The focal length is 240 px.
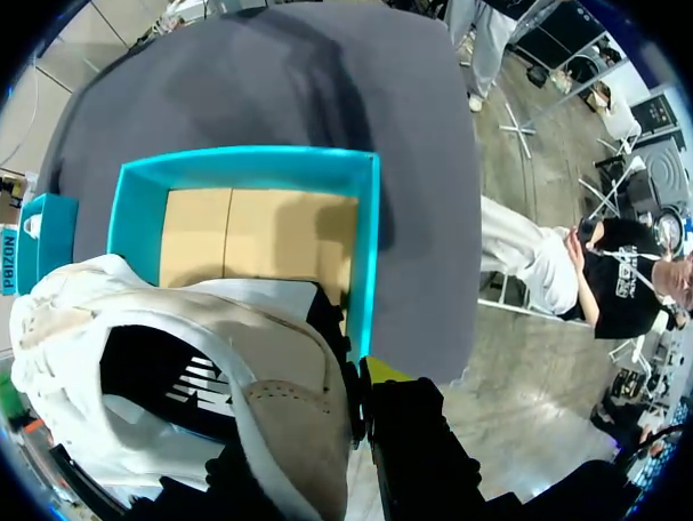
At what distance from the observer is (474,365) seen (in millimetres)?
1225

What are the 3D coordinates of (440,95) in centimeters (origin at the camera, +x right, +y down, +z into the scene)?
(20.4, -36.0, 40.8)

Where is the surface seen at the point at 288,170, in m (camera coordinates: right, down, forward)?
(-0.076, -0.118, 0.297)

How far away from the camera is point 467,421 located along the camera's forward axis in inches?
48.06

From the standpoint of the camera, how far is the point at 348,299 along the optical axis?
0.379 metres

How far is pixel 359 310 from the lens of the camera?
11.11 inches

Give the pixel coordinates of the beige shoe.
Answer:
(208, 361)

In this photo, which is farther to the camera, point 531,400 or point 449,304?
point 531,400

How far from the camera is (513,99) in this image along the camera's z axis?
51.21 inches

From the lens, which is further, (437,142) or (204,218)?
(437,142)

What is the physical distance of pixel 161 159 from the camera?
22.9 centimetres

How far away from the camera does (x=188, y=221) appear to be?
36.1cm

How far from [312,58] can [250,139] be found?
0.800 feet

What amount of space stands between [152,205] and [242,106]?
0.254m

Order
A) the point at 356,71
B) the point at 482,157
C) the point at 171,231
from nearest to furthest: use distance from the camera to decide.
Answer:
the point at 171,231, the point at 356,71, the point at 482,157

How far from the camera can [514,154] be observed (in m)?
1.274

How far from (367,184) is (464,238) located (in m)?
0.229

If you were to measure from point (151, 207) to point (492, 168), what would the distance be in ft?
5.443
